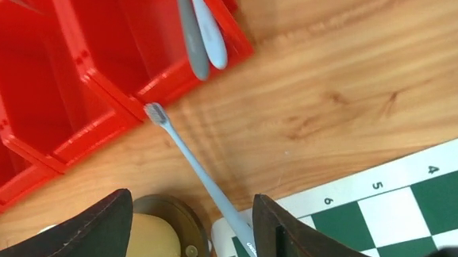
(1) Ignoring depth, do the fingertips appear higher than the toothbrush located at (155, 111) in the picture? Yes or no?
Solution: No
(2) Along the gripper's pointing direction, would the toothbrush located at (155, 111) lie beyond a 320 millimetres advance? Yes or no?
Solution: No
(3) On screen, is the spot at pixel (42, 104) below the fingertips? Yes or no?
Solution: No
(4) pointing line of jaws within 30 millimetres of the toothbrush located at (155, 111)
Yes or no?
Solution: No
